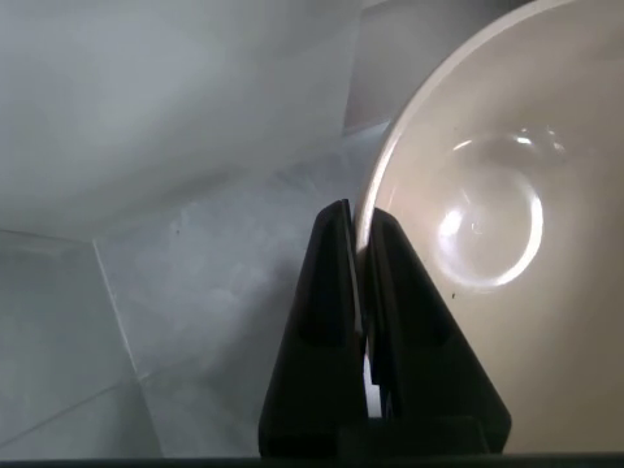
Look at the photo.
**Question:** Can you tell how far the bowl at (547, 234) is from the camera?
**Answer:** about 17 centimeters

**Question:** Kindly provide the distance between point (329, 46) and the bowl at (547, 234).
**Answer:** about 24 centimeters

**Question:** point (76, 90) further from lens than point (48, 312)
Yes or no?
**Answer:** no

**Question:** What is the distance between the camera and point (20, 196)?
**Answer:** about 38 centimeters

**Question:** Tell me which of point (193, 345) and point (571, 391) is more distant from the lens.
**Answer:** point (193, 345)

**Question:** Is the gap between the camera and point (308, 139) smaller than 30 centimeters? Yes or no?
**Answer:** no

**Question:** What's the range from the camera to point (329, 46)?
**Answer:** about 33 centimeters

